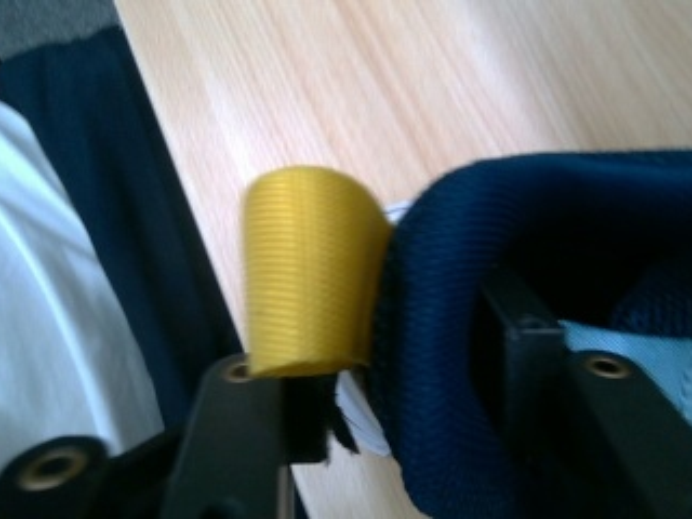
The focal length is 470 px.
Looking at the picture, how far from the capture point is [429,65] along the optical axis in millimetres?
175

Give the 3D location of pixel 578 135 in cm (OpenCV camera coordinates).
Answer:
(8.1, -4.3, 16.1)

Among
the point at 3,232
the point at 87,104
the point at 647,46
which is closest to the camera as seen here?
the point at 647,46

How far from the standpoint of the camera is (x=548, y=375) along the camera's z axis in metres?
0.072

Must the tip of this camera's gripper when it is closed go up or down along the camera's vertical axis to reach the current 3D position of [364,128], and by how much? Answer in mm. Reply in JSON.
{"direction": "up", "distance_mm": 57}

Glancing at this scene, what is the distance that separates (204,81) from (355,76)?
6.2cm

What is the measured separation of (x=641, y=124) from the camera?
158mm

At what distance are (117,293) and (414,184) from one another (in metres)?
0.136

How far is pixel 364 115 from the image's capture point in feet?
0.575

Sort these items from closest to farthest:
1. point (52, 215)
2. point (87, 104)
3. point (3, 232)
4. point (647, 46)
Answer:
point (647, 46), point (3, 232), point (52, 215), point (87, 104)

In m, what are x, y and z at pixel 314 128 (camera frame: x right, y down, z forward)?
(-0.012, -0.049, 0.177)

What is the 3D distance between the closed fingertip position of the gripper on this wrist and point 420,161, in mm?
73

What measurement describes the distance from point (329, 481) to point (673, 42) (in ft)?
0.629

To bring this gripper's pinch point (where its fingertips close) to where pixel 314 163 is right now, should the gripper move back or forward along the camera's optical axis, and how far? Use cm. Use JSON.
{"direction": "forward", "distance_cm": 6.3}

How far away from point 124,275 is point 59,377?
1.99 inches

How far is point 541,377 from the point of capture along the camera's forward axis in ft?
0.238

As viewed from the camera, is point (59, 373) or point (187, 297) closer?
point (59, 373)

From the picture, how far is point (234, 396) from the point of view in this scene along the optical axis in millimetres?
70

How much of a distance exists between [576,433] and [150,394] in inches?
7.04

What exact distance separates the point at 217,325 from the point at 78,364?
54mm

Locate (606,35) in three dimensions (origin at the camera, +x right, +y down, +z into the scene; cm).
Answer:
(9.4, -8.1, 16.6)

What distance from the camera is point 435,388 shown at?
76mm

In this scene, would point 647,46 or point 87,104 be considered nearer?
point 647,46

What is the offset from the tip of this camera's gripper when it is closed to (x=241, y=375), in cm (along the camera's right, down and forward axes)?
(-2.9, 1.0, -3.7)

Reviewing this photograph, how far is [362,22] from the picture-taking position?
0.600ft

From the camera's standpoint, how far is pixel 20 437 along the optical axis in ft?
0.531

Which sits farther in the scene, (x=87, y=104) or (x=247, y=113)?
(x=87, y=104)
